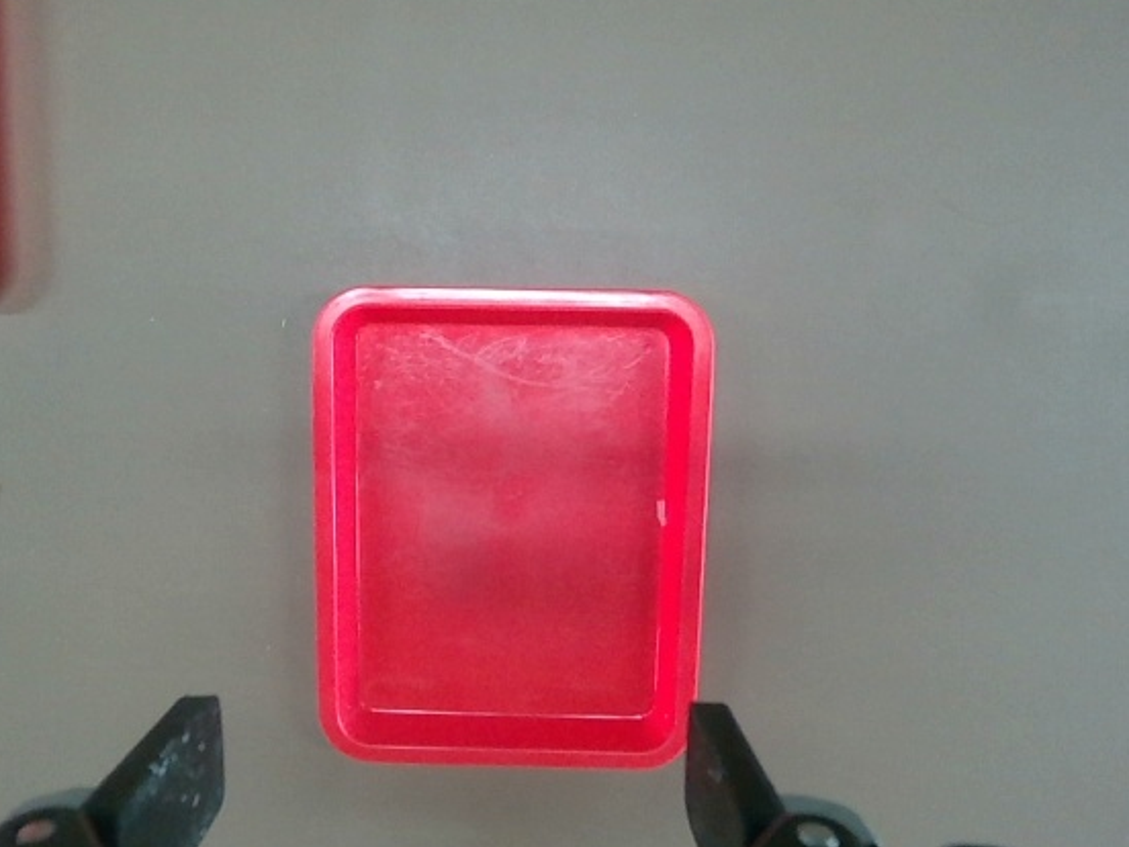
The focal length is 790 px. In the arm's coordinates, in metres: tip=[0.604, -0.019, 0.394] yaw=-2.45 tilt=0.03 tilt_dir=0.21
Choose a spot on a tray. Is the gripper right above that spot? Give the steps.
Tray: at (510, 551)
Spot straight below the gripper: (511, 458)
Offset right in the picture ≈ -0.001 m
Offset up in the picture ≈ -0.067 m
Picture right, in the arm's axes = (cos(yaw), sin(yaw)) = (cos(-2.45), sin(-2.45)) = (-0.770, -0.638)
Picture up, in the arm's axes = (-sin(yaw), cos(yaw)) = (0.638, -0.770)
Move = offset right × picture right + offset up × picture up = -0.001 × (-0.770, -0.638) + (-0.067) × (0.638, -0.770) = (-0.042, 0.052) m
Target = tip + move = (0.604, -0.019) + (-0.042, 0.052) = (0.562, 0.033) m
Distance to move = √((-0.042)² + 0.052²) = 0.067 m
Lined up (within 0.02 m)? 0.067 ≥ 0.02, so no
